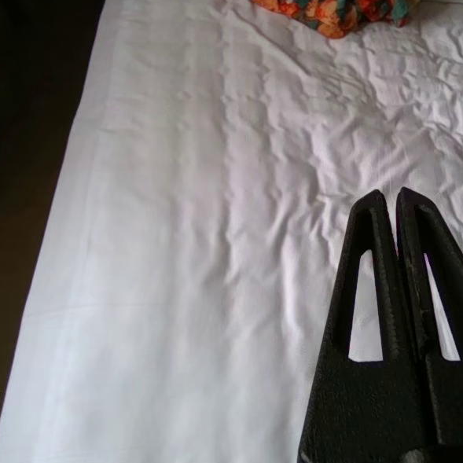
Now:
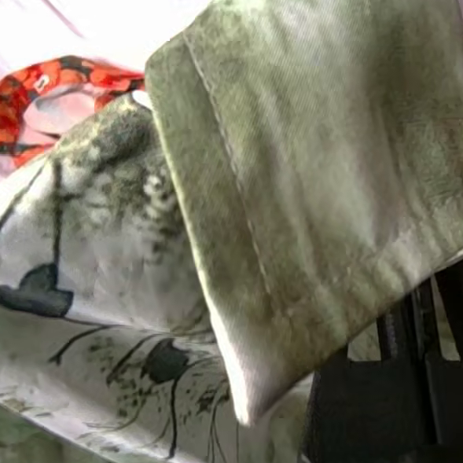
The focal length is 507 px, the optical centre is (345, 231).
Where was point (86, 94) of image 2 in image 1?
out of view
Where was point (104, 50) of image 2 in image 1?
out of view
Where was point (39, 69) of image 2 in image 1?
out of view
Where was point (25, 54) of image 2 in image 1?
out of view
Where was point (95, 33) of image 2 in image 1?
out of view
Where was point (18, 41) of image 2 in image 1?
out of view
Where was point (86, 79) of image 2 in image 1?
out of view
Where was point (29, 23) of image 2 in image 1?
out of view
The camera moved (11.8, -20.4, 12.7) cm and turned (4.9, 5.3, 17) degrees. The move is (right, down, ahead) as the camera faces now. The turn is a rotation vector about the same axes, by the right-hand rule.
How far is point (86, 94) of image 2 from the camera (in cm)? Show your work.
Match in image 1: out of view, so can't triangulate
Estimated depth ~ 81.5 cm
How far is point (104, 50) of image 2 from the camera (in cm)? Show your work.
Match in image 1: out of view, so can't triangulate
Estimated depth ~ 87.0 cm
